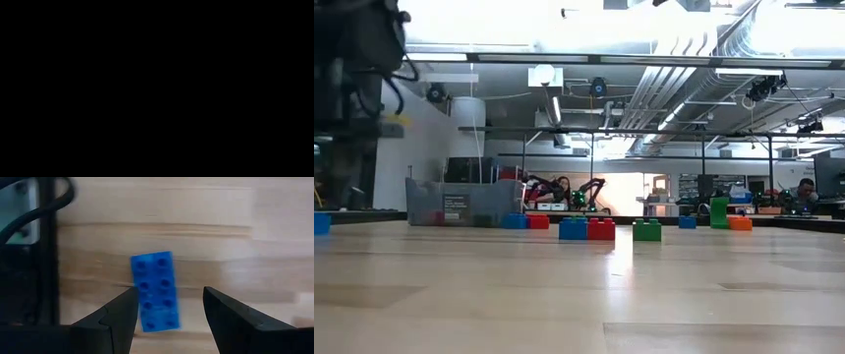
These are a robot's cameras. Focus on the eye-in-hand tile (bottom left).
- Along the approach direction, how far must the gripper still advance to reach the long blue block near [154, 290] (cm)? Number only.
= 2
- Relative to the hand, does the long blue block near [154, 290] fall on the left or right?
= left
